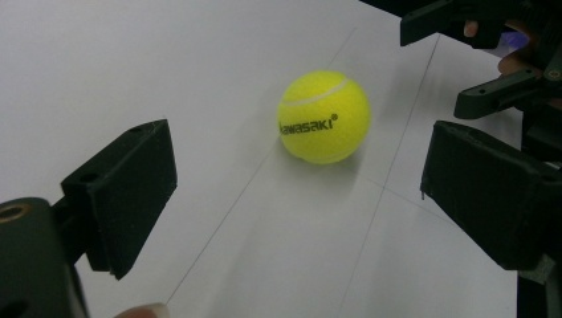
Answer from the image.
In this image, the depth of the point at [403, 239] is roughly 21 cm.
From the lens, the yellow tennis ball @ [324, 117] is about 18 cm away.
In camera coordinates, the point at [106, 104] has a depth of 23 cm.
